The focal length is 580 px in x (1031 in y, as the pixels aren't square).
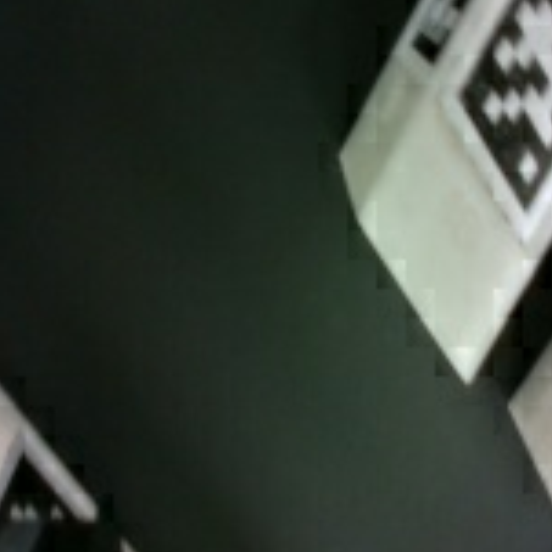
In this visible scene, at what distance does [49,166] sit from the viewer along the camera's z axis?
13.3cm

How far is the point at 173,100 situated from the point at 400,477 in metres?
0.078

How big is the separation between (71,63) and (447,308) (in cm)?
8.5

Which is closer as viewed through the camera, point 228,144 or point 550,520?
point 228,144

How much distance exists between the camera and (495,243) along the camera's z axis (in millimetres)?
106

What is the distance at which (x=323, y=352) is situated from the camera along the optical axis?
0.467 feet

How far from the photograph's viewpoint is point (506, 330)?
0.142 meters

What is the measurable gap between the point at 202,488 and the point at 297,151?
54 millimetres

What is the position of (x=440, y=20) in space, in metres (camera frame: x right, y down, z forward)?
(0.032, -0.028, 0.110)

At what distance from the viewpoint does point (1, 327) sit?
0.140 meters

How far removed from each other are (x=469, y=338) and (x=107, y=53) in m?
0.083

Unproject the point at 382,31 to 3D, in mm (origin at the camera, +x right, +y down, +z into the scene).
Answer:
(24, -31, 128)

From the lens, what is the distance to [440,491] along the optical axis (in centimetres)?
15.0

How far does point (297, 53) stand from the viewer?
12.9cm

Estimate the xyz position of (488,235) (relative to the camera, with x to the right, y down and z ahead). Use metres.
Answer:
(0.040, -0.004, 0.106)

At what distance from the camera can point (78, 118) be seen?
13.1cm

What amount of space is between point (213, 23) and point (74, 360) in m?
0.056

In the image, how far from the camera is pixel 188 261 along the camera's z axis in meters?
0.138

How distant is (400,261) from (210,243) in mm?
49
